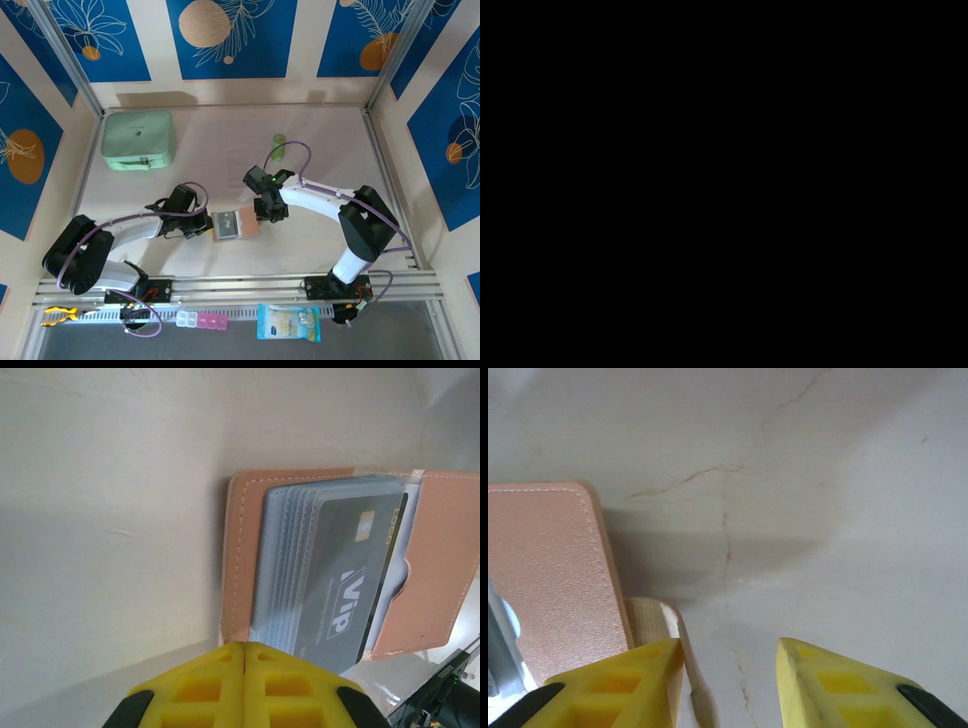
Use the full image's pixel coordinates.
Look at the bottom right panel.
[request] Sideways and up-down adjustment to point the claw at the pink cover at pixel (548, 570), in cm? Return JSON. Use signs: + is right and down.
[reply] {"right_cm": -6.1, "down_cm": -2.1}
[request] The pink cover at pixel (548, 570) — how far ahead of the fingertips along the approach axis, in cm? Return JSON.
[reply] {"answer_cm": 1.5}
